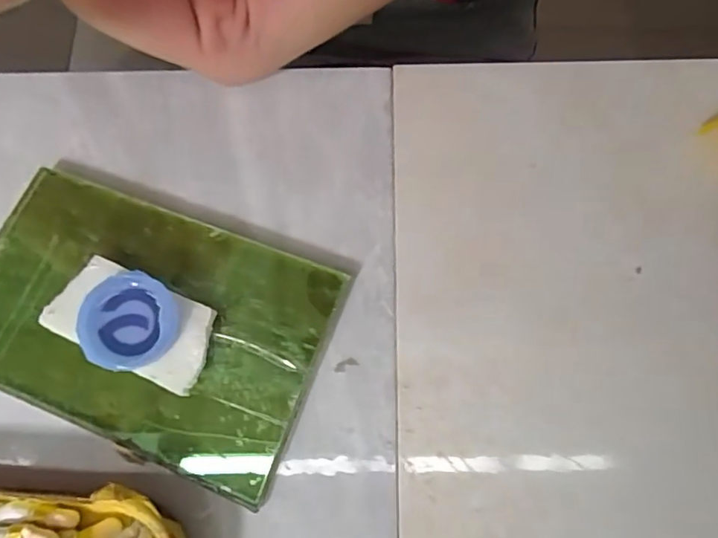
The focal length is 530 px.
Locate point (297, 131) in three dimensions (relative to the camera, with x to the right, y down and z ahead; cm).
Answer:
(-2.0, -4.4, 17.2)

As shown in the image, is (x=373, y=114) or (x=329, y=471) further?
(x=373, y=114)

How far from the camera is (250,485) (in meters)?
0.151

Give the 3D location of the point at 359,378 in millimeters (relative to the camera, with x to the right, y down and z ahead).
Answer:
(0, 32, 155)

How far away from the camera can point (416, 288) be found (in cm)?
15.9

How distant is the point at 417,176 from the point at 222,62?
0.065 m

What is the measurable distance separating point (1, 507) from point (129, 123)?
0.378 ft

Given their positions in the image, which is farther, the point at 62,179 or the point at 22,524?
the point at 62,179

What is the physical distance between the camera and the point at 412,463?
15.0cm

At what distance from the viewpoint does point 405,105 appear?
0.170 metres

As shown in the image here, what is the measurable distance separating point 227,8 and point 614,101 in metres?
0.121

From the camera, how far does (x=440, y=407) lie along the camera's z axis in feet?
0.502

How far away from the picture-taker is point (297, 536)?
148 millimetres

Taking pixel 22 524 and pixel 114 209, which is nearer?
pixel 22 524

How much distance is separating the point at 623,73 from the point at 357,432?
14.0cm

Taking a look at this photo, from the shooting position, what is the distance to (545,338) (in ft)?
0.509

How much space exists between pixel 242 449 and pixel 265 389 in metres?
0.017

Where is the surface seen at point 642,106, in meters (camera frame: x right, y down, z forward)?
(0.092, -0.052, 0.165)

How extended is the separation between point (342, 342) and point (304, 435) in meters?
0.028

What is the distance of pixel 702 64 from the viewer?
16.2 centimetres

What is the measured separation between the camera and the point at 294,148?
0.171 metres
